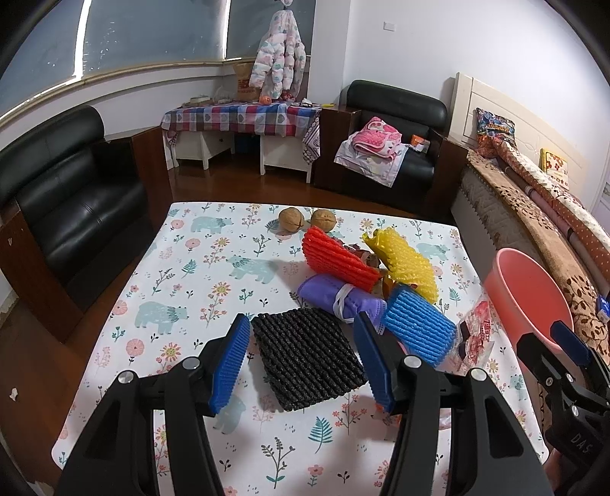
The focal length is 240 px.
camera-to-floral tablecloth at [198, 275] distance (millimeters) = 267
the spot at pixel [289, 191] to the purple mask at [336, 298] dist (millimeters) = 1359
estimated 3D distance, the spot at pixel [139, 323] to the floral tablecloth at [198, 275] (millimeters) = 96
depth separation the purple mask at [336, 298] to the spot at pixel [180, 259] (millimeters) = 62
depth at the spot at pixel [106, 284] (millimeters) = 728
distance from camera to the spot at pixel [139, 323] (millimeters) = 205
